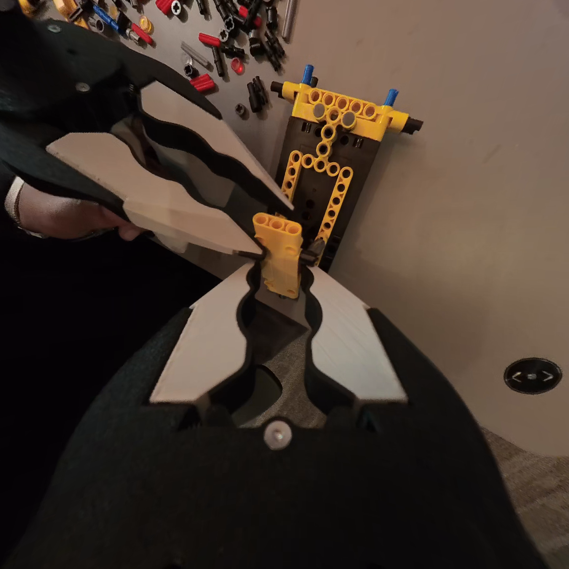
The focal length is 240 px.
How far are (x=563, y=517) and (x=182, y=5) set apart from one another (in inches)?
79.17

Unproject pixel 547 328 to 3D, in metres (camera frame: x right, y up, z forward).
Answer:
(0.190, -0.032, 0.172)

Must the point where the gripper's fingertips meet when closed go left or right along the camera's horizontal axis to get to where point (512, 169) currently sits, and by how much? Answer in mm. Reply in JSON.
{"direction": "right", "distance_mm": 140}

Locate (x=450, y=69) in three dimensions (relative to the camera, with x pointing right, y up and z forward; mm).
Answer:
(97, 126, 139)

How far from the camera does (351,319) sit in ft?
0.294

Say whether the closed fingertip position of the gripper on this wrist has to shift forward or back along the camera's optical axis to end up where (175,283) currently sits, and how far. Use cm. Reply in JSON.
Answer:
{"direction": "forward", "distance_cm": 10.0}

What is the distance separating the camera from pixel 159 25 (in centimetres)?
17.1

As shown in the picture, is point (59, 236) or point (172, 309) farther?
point (172, 309)

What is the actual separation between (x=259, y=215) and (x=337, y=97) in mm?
84

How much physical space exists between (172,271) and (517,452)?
153.4 cm

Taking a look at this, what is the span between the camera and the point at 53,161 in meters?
0.100

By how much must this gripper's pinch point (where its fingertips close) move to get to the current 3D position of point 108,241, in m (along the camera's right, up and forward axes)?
(-0.164, 0.025, 0.069)

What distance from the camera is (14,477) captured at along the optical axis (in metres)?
0.149

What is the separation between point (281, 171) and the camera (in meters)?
0.158

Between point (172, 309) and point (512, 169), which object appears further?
point (172, 309)

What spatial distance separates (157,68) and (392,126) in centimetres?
13.5

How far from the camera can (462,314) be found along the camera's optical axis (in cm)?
18.5

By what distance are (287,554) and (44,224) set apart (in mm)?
212

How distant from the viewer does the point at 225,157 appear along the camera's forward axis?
0.412ft

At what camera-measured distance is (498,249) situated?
0.164 metres

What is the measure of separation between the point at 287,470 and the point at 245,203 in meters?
0.190

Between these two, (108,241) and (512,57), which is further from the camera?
(108,241)

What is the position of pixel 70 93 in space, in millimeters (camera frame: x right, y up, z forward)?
(-98, 87, 109)

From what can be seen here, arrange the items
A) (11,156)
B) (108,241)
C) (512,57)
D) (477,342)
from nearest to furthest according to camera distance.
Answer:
(11,156), (512,57), (477,342), (108,241)

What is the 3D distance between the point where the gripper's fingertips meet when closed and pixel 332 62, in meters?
0.132

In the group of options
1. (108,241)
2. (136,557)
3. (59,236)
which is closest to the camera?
(136,557)

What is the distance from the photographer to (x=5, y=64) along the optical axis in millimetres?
105
